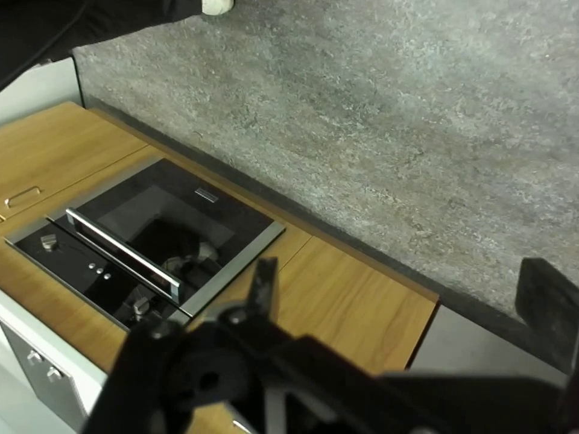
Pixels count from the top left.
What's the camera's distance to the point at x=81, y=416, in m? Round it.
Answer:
1.30 metres
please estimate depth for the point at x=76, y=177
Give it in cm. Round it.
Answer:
154 centimetres
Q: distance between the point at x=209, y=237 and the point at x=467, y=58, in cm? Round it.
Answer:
91 centimetres
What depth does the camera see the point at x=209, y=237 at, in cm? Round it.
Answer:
143 centimetres
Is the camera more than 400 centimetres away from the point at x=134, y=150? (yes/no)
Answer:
No
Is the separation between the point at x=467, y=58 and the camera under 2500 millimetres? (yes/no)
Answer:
Yes
